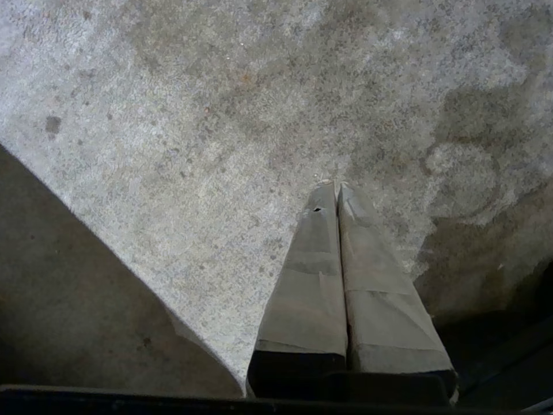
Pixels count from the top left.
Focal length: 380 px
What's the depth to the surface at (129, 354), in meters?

0.58 meters or so.

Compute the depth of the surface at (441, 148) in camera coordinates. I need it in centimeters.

45 centimeters or so.

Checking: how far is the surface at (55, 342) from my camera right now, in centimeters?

Depth: 59 centimeters.

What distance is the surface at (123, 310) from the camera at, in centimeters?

56 centimeters or so.

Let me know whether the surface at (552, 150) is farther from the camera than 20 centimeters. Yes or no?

Yes.

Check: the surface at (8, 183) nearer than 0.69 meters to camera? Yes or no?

Yes.

